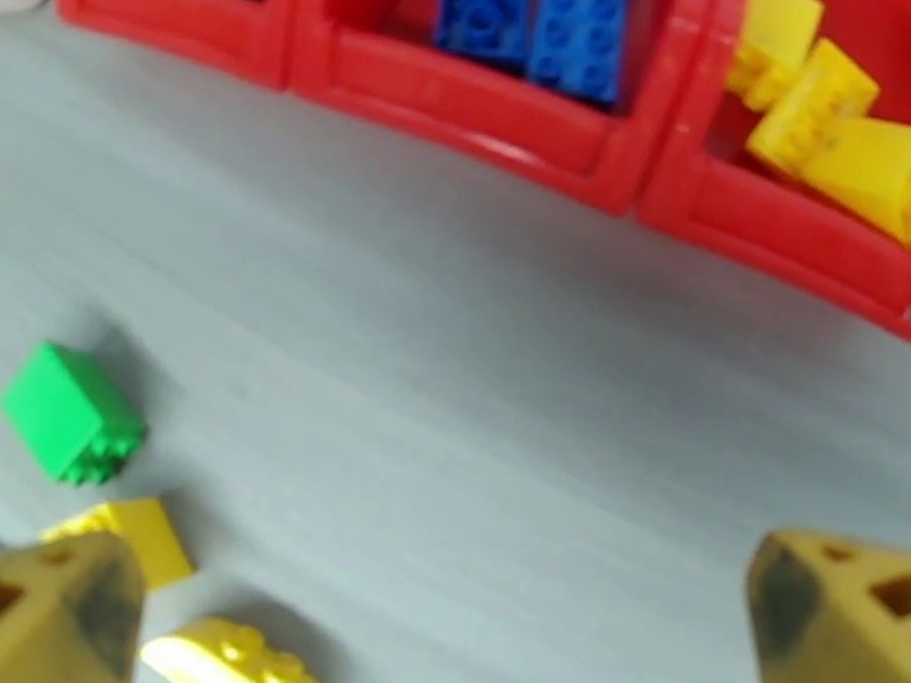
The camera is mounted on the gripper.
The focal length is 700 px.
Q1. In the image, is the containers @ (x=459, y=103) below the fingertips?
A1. No.

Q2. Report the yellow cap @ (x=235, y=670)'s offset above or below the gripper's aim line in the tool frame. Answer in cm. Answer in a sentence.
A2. The up/down offset of the yellow cap @ (x=235, y=670) from the tool axis, in the gripper's own frame, is 11.2 centimetres down.

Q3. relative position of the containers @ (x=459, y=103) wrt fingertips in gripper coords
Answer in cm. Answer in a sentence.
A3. 0.0 centimetres to the left, 2.4 centimetres up and 15.1 centimetres forward to get there.

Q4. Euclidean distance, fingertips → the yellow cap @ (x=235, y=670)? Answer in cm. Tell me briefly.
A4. roughly 13.6 centimetres

